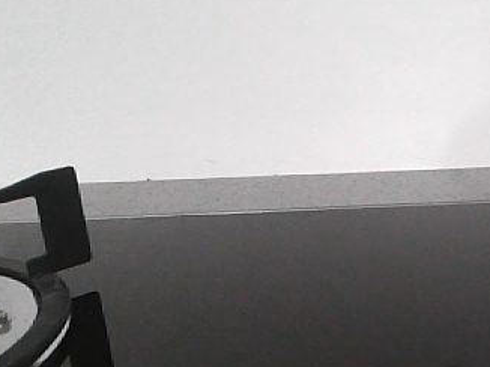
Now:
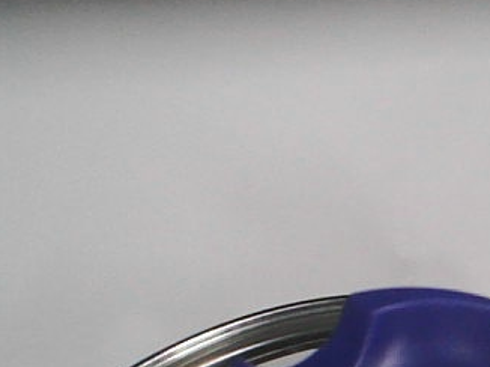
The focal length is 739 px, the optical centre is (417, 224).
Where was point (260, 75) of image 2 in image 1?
out of view
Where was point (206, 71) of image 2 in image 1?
out of view
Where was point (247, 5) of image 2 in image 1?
out of view
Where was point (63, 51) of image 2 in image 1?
out of view
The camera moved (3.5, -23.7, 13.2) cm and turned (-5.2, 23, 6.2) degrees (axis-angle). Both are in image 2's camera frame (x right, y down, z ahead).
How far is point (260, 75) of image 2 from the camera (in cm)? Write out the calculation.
Same point in image 1: out of view, so can't triangulate
Depth ≈ 36.8 cm
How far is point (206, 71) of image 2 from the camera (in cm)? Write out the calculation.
Same point in image 1: out of view, so can't triangulate
Depth ≈ 35.5 cm
